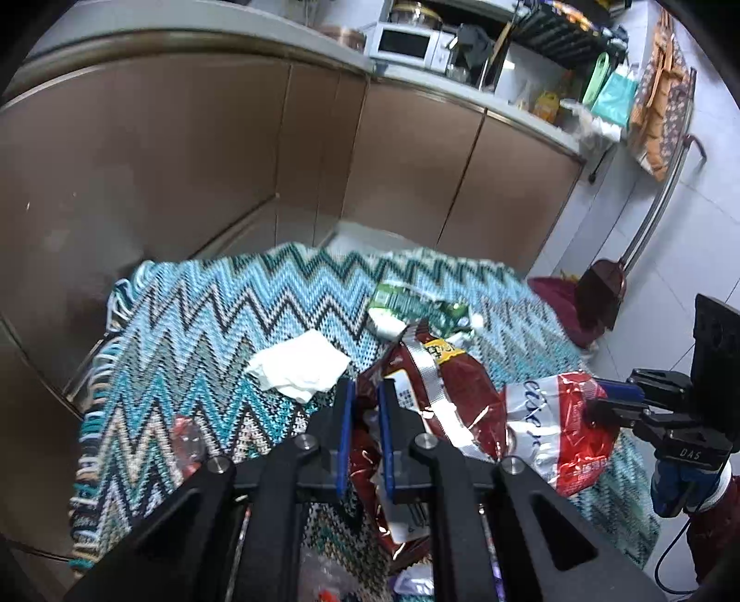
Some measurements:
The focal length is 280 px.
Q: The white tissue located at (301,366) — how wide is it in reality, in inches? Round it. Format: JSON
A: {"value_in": 3}
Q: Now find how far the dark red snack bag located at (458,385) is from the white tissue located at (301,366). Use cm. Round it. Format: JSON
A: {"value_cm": 14}
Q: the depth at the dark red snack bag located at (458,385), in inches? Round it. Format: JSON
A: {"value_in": 5}
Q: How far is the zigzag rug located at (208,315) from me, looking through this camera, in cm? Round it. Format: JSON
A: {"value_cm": 26}
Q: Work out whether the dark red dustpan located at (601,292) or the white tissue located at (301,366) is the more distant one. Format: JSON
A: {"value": "dark red dustpan"}
